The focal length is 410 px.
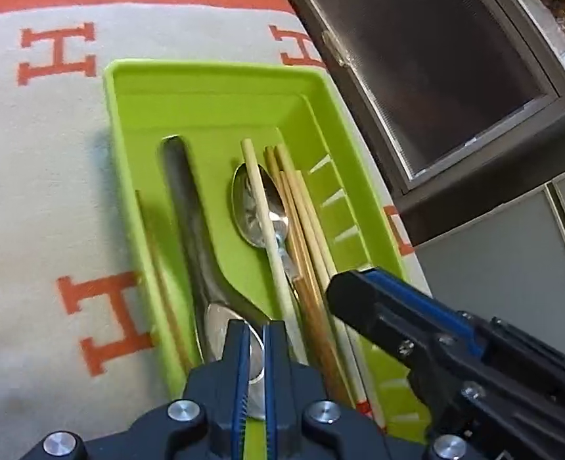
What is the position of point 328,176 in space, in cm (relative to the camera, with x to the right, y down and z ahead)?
(2.6, -3.0, 23.0)

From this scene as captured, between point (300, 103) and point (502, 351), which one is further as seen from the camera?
point (300, 103)

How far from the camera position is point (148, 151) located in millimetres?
201

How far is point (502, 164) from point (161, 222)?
0.586m

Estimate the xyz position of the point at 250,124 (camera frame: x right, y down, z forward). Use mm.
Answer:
(-19, -62, 235)

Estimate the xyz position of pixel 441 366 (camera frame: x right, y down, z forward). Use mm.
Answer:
(54, 46, 124)

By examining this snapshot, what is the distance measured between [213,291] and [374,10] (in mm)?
729

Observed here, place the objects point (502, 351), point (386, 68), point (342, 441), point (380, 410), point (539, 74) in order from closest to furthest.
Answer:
1. point (342, 441)
2. point (502, 351)
3. point (380, 410)
4. point (539, 74)
5. point (386, 68)

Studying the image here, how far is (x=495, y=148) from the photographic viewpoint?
569 millimetres

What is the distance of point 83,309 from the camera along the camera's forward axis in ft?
0.533

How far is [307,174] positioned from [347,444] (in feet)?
0.606

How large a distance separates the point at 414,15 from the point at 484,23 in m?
0.147

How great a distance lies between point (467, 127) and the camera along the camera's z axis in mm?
621

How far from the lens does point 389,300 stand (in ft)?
0.492

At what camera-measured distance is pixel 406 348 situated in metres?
0.139

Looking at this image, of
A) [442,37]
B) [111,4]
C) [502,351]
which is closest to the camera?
[502,351]

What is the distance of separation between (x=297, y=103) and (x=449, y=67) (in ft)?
1.677

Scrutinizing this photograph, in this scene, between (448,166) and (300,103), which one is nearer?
(300,103)

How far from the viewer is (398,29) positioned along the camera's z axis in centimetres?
67.1

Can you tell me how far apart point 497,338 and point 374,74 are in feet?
2.362

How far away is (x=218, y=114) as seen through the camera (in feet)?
0.709

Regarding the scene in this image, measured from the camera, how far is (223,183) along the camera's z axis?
217mm

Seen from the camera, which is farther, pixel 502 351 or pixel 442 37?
pixel 442 37
